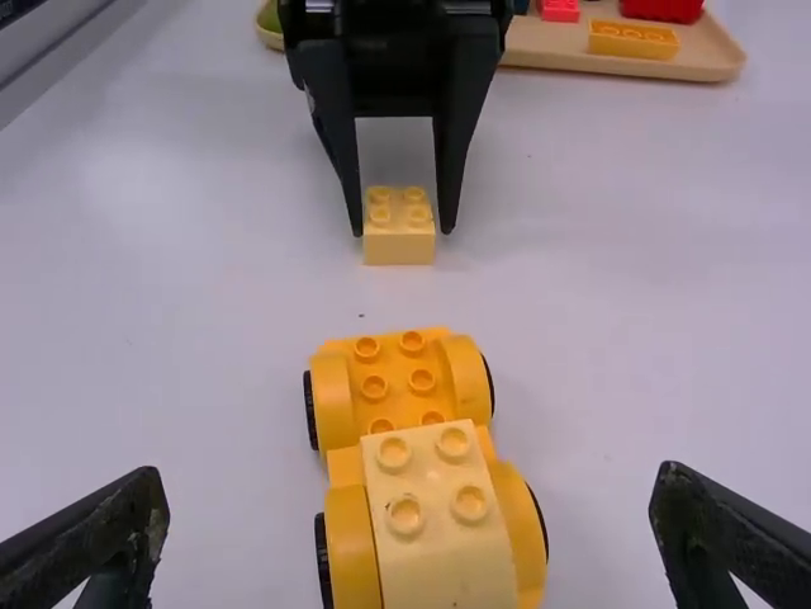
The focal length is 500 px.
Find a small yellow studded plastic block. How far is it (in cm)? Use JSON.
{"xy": [621, 38], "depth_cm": 35.3}
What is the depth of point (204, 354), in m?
0.20
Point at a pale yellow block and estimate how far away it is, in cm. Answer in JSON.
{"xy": [437, 519], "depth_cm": 12.0}
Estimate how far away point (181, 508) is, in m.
0.16
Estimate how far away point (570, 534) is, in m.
0.16
